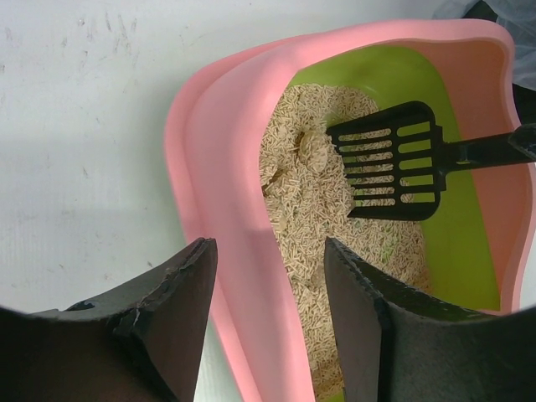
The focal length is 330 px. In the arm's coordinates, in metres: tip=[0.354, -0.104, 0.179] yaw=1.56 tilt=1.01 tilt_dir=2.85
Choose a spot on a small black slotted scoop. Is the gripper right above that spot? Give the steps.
Small black slotted scoop: pixel (399, 159)
Spot straight below the gripper: (252, 242)
Error right in the image: about 0.161 m
Error up in the image: about 0.070 m
Image right, in the arm's axes = (cos(yaw), sin(yaw)) = (cos(1.56), sin(1.56)) = (0.011, 1.000)
Image up, in the arm's axes = (-sin(yaw), cos(yaw)) = (-1.000, 0.011)
Move = error right * image right + error up * image up = 0.161 * (0.011, 1.000) + 0.070 * (-1.000, 0.011) = (-0.068, 0.162) m
Target = tip + move = (0.354, -0.104) + (-0.068, 0.162) = (0.286, 0.058) m
Distance to move = sqrt((-0.068)^2 + 0.162^2) = 0.176 m
Lined up (within 0.02 m)? 0.176 >= 0.02, so no
